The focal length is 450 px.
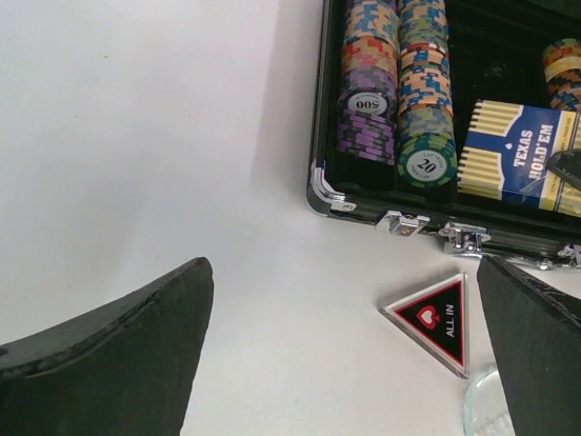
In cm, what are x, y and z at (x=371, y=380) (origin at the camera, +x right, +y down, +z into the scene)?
(4.8, 9.6, 26.4)

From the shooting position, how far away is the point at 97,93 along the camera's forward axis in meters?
0.292

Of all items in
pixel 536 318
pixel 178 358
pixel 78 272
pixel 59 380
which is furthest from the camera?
pixel 78 272

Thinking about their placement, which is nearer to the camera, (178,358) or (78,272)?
(178,358)

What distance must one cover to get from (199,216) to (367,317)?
11.9 centimetres

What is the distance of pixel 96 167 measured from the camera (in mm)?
275

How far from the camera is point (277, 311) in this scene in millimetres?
267

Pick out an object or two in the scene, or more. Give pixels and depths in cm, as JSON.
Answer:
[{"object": "card box", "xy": [524, 160], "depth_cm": 28.9}, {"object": "red-black triangular token", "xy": [439, 320], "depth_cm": 28.1}, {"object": "green chip", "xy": [424, 164], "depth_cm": 29.4}, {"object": "briefcase", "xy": [323, 184], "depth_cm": 26.1}]

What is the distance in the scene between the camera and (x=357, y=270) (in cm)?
28.8

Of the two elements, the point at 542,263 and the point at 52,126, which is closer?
the point at 52,126

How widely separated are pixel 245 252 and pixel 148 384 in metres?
0.170

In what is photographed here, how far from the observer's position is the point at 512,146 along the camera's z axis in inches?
11.59

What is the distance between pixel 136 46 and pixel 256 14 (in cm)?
9.2

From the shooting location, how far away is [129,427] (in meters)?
0.098

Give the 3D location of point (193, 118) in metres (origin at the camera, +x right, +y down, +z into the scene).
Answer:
(-0.061, -0.064, 0.300)

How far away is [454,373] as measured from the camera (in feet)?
0.905

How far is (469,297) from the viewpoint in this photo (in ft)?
0.976

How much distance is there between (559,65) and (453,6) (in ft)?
0.346
